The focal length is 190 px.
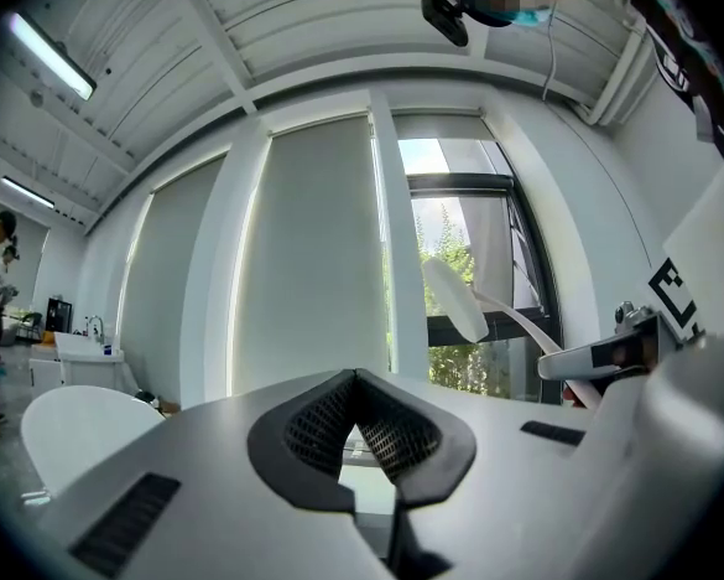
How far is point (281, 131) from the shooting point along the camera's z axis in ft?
4.009

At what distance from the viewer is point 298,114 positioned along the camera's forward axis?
111.4 cm

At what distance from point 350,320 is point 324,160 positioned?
1.068 metres

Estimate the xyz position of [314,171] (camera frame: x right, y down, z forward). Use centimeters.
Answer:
(-30.8, -78.3, 107.8)

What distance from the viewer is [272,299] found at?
91.7 cm

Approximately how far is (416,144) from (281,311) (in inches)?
65.95

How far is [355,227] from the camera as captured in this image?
94.2 centimetres

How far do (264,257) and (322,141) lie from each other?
3.187 feet

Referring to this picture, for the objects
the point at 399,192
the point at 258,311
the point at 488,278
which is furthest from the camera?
the point at 488,278

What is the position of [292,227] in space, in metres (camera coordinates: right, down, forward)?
(-0.400, -0.361, 1.002)

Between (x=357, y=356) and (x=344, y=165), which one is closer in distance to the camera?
(x=357, y=356)

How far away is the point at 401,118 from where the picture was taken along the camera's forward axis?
3.948 ft

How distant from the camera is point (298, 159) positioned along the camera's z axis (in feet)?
3.714

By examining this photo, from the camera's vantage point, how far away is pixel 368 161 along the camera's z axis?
40.73 inches

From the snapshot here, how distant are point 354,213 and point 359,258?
26.7cm

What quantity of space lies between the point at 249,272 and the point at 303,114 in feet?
4.413

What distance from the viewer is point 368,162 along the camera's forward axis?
1032 mm

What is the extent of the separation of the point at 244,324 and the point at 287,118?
1631 mm

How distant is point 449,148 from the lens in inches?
51.60

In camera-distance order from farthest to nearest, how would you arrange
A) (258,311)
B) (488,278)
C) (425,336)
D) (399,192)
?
1. (488,278)
2. (258,311)
3. (399,192)
4. (425,336)

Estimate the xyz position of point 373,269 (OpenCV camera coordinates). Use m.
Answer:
(0.053, -0.097, 0.878)

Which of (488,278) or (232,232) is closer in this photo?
(232,232)
